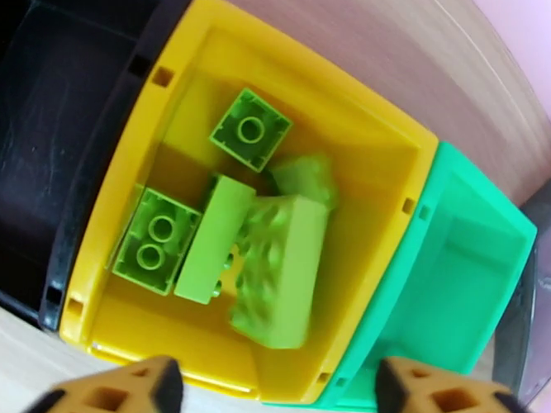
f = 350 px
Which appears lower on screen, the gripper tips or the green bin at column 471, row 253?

The gripper tips

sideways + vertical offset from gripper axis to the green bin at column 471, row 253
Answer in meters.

0.143 meters right; 0.051 meters down

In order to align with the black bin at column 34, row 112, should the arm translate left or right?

Left

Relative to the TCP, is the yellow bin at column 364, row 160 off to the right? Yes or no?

Yes

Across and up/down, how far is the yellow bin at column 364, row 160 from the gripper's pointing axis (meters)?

0.045 meters right; 0.023 meters up

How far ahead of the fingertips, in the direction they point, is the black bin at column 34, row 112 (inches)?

4.2 inches

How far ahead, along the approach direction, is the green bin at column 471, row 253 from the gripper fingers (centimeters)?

12.4 centimeters

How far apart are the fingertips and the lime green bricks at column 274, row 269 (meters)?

0.062 meters

